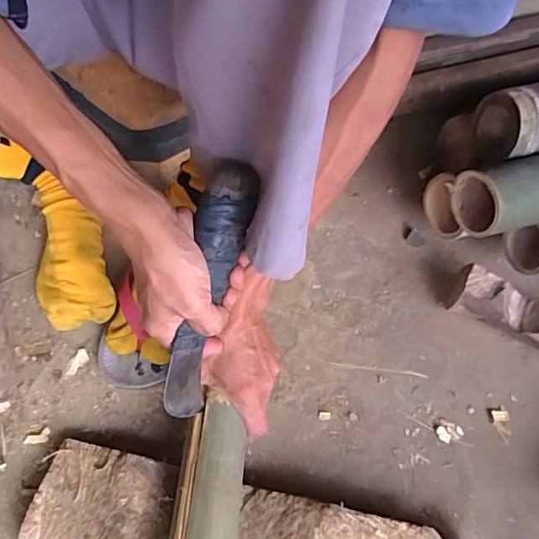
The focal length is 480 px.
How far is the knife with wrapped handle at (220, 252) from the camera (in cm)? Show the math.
Edges: (239, 162), (170, 416)
Actual size ≈ 19.8 cm
Size in pixels = √((239 - 170)² + (416 - 162)²) = 263 px
Distance from the camera = focal length × actual size / size in pixels = 480 × 19.8 / 263 = 36.1 cm
